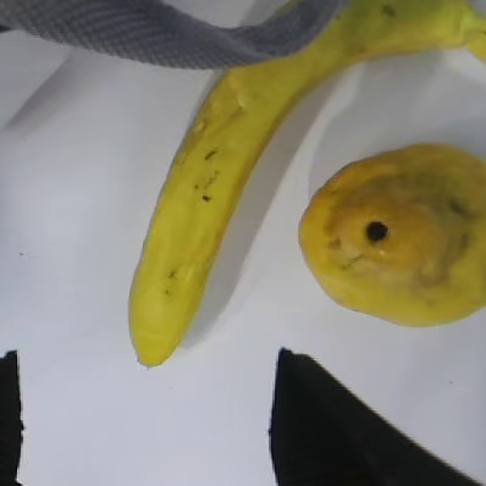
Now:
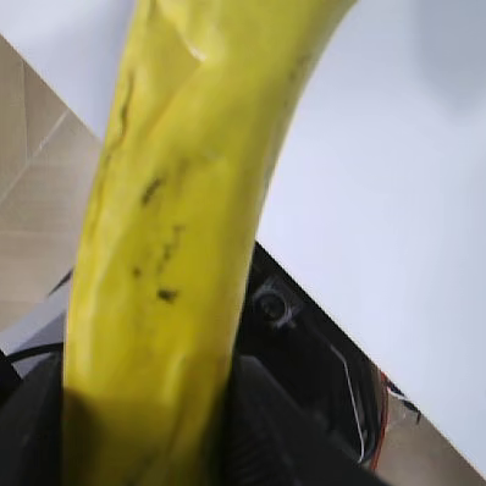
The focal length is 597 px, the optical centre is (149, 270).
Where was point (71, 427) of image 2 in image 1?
on the gripper
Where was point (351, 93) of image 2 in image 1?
[65, 348]
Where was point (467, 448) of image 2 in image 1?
out of view
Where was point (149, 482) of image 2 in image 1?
moved
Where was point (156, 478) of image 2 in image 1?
moved
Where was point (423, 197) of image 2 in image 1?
[156, 420]
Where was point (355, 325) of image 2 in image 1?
out of view
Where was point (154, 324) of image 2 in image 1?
moved
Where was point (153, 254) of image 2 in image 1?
moved
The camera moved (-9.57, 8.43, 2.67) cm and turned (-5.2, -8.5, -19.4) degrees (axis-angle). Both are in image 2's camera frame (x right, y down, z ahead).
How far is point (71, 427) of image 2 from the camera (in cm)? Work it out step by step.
Same point in image 1: it moves with the camera, so can't triangulate
Depth by eye ≈ 10.5 cm
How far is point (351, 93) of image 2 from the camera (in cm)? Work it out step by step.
Same point in image 1: (65, 348)
Lens distortion: small
Corrected for the turn = (65, 348) rotated by (5.2, 8.5, 19.4) degrees = (141, 277)
Shift in x = 141 − 351 = -210 px
Pixels from centre = 141 − 149 = -8 px
Depth = (focal length × move right − pixels from centre × move ahead) ÷ shift = (597 × (-9.57) − (-8) × 2.67) ÷ (-210) = (-5713.29 − (-21.36)) ÷ (-210) = -5691.93 ÷ (-210) = 27.1 cm
